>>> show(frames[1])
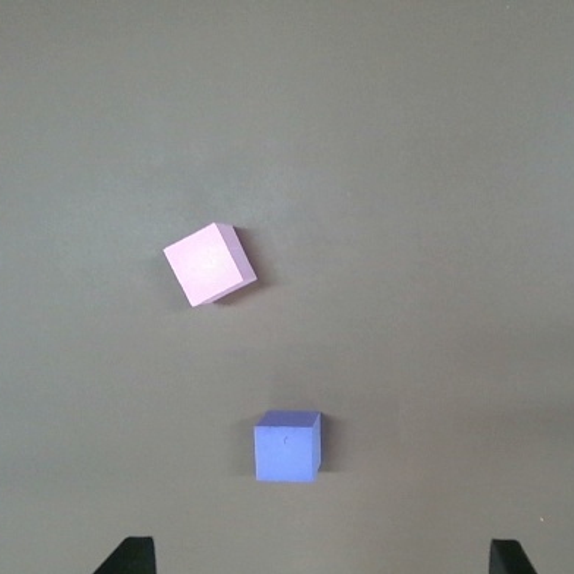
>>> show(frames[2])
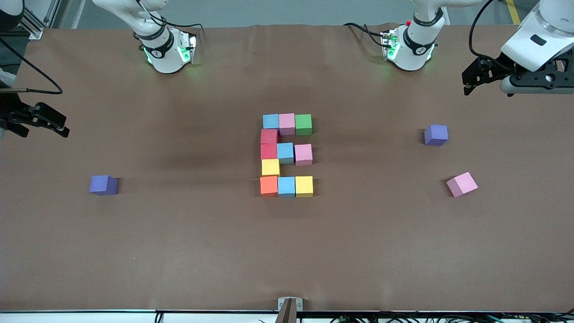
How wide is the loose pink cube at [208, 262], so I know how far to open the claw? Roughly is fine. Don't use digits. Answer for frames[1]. three inches
